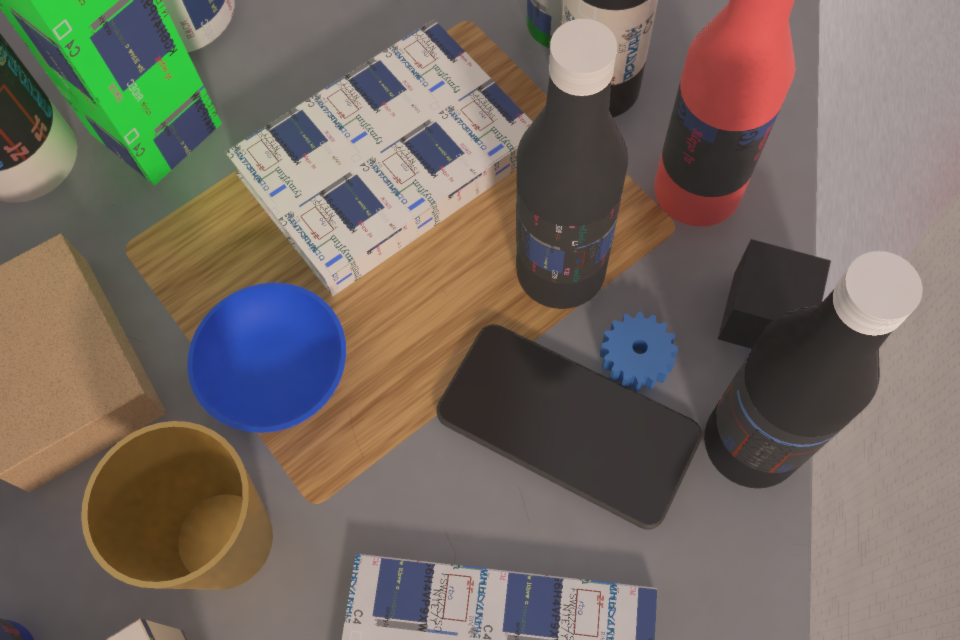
Could you estimate how far the spot at 282,343 is from the camera? A rough figure will do. Say it as you would aloud. Twenty-five inches
checking depth order, the bottle located at 810,374 or the phone located at 570,425 nearer the camera? The bottle
How far into the scene is the block located at 770,290, counting from the camera? A rough figure will do. Say it as you would aloud. Twenty-three inches
What's the distance from my viewpoint to the cup located at 175,511? A rough figure will do. Say it as you would aloud. Twenty-three inches
I wonder if the spot at 442,50 is further away from the camera than the spot at 684,449. Yes
What is the depth value of the spot at 28,89? A rough figure will do. Say it as you would aloud. Twenty-five inches
ok so the spot at 581,152 and the spot at 75,459, which one is further away from the camera in this shot The spot at 75,459
